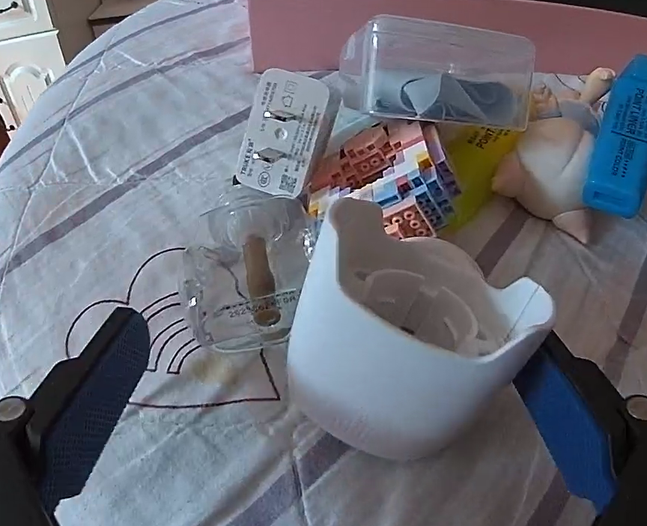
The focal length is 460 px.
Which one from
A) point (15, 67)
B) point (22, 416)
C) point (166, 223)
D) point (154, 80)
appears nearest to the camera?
point (22, 416)

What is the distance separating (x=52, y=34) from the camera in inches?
32.98

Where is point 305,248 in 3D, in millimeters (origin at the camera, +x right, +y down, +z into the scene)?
(-6, -5, 155)

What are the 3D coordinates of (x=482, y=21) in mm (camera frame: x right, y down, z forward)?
(88, -128, 214)

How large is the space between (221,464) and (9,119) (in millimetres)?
1314

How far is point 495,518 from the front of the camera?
10.0cm

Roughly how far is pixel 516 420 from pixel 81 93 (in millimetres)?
255

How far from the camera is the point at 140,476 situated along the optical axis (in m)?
0.108

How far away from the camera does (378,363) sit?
0.290 ft

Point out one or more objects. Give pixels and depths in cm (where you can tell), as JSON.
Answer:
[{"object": "clear jar", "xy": [246, 282]}, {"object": "blue highlighter", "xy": [628, 138], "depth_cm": 13.2}, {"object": "brick model", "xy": [392, 175], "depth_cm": 13.6}, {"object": "clear plastic case", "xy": [441, 70]}, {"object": "white bear-shaped cup", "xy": [407, 342], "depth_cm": 8.4}]

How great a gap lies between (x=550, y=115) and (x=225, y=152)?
5.35 inches

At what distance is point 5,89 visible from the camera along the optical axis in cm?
94.1

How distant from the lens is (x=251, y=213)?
0.539ft

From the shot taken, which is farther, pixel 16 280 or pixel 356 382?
pixel 16 280

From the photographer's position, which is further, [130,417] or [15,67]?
[15,67]

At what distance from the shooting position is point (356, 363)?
91 mm

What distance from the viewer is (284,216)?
0.161m

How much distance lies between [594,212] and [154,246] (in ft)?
0.571
